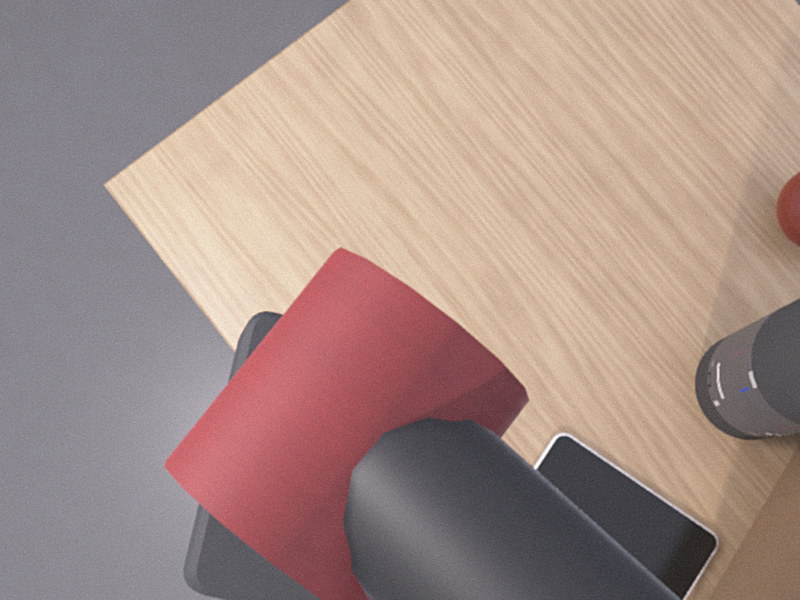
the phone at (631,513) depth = 904 millimetres
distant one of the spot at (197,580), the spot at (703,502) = The spot at (703,502)
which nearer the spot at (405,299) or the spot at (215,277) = The spot at (405,299)
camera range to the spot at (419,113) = 973 millimetres
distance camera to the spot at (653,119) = 970 millimetres
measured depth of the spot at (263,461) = 305 millimetres
